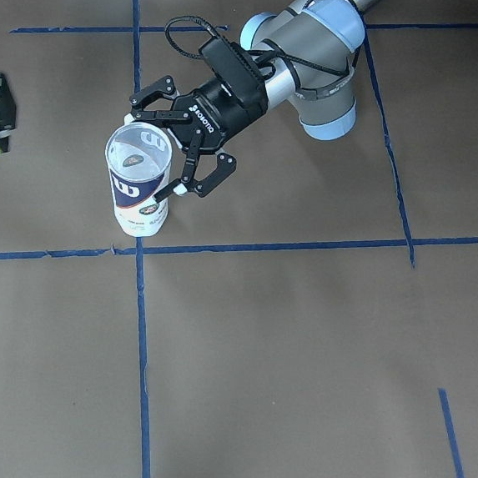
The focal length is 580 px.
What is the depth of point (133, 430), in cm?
73.4
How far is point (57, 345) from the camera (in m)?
0.779
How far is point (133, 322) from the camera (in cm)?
79.3
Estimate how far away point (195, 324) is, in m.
0.795
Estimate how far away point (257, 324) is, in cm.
80.0
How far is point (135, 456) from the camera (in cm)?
72.3
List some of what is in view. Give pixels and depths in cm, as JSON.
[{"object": "clear tennis ball can", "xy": [139, 154], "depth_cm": 75.6}]
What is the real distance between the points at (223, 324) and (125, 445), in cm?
19.8
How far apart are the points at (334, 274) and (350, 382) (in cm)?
14.9
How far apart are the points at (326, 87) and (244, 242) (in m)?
0.260
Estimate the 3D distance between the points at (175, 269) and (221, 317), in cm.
9.3
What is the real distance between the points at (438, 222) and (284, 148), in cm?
25.7
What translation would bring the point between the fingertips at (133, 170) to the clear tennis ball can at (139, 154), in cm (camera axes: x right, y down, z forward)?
0.3, -2.2, 6.4
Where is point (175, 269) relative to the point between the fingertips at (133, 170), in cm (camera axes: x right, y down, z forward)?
4.9, 13.8, 13.0
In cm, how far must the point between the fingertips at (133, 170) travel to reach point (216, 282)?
23.2
